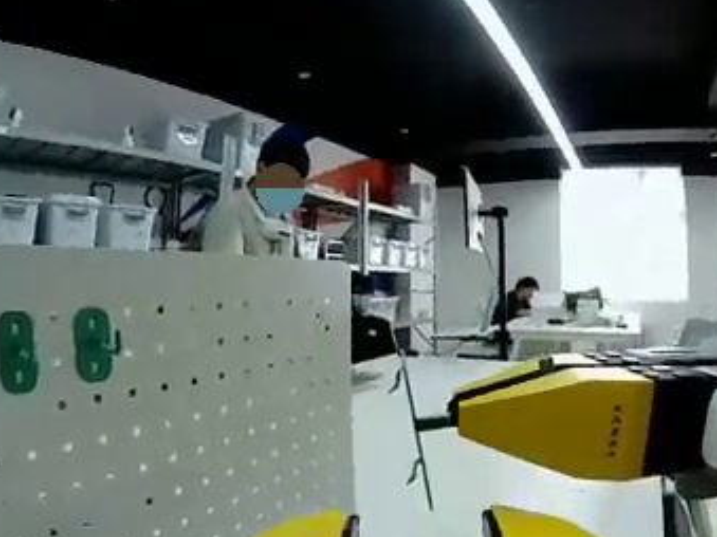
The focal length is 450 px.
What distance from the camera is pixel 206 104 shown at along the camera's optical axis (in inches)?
125.72

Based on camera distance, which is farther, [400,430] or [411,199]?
[411,199]

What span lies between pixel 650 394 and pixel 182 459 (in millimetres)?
295

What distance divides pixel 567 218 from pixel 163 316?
17.989 ft

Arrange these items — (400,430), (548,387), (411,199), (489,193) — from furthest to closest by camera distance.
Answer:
(489,193) > (411,199) > (400,430) > (548,387)

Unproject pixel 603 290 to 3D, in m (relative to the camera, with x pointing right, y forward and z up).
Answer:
(2.882, 4.721, -0.227)

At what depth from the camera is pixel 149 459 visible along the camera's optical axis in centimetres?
25.7

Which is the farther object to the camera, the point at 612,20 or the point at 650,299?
the point at 650,299

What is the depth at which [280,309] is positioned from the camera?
37.4cm

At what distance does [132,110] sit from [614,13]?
3.309m

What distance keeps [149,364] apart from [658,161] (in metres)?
5.882

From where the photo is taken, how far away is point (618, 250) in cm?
469.5

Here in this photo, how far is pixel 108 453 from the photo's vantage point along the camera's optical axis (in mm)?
233

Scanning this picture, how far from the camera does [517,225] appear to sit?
5.297m

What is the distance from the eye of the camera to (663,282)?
4.398 metres

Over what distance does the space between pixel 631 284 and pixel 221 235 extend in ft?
15.671

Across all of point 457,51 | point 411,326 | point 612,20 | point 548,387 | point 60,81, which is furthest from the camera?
point 411,326

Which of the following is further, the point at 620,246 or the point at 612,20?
the point at 620,246

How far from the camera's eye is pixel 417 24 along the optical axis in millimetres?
2704

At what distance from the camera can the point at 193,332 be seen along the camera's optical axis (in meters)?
0.299

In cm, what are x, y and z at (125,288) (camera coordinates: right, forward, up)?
(-14.7, 25.5, -1.0)

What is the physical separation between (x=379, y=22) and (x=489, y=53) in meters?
0.922

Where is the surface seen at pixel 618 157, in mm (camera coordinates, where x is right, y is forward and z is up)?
(3106, 4673, 1422)
